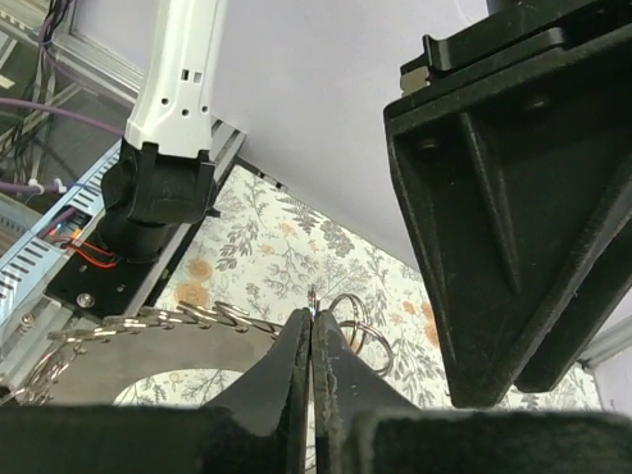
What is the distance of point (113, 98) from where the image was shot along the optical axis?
2.332 ft

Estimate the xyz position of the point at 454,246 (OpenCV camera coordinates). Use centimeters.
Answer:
(3.9, 0.3, 14.1)

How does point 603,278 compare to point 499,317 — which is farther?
point 603,278

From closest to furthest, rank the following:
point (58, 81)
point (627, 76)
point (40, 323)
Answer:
point (627, 76) < point (40, 323) < point (58, 81)

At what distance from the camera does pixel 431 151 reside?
142mm

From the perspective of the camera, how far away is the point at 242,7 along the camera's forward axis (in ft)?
2.176

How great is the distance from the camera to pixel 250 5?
0.659m

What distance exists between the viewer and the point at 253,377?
93 millimetres

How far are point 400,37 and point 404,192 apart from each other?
0.565 metres

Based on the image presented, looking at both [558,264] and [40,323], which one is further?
[40,323]

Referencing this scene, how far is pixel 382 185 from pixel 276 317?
0.307m

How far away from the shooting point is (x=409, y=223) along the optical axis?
0.471 ft

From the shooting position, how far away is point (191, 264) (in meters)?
0.564

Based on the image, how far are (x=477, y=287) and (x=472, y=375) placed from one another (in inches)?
0.95

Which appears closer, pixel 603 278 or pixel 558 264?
pixel 558 264

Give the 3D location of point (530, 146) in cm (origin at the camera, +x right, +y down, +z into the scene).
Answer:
(5.4, -2.3, 12.8)

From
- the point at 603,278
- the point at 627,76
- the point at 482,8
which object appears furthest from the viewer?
the point at 482,8

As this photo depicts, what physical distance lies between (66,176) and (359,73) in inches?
15.40

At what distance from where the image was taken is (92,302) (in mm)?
464

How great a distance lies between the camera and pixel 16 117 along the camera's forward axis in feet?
1.889

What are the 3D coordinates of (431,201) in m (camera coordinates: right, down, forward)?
(0.033, -0.010, 0.146)

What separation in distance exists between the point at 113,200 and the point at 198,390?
0.629 feet

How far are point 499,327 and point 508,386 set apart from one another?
0.052ft
